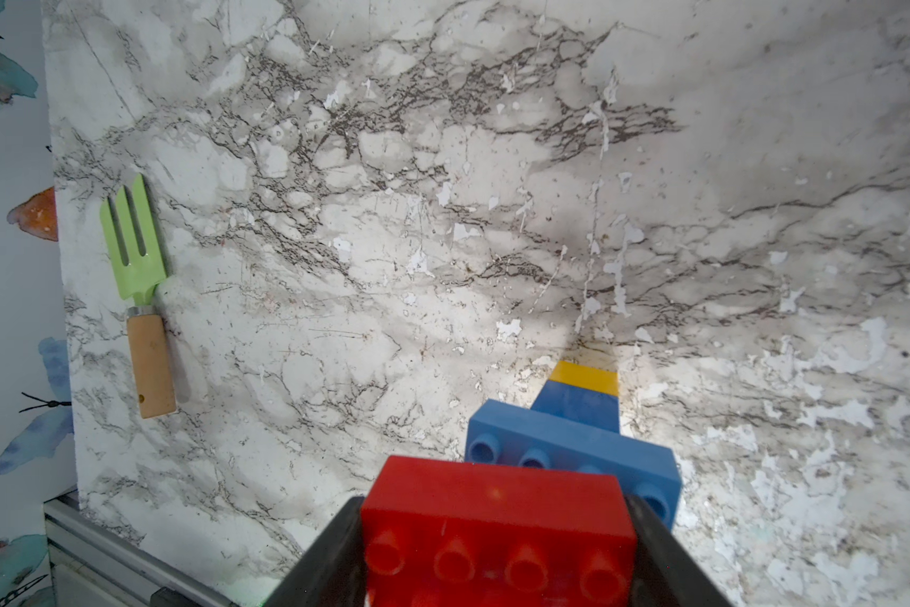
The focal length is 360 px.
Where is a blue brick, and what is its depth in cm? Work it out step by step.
Position in the image: (522, 436)
Opposite edges: (469, 422), (679, 491)
Size in pixels = √((679 - 469)² + (491 - 422)²) = 221 px
Physical size ≈ 5.6 cm
Distance = focal length · physical size / size in pixels = 360 · 5.6 / 221 = 9.1 cm
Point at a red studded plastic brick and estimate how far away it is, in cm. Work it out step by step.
Position in the image: (497, 547)
Opposite edges: (364, 540), (632, 564)
Size in pixels = √((632 - 364)² + (564 - 540)²) = 269 px
Physical size ≈ 5.3 cm
Distance = focal length · physical size / size in pixels = 360 · 5.3 / 269 = 7.1 cm
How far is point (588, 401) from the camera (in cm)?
14.8
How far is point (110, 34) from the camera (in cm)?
29.9
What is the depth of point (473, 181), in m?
0.208
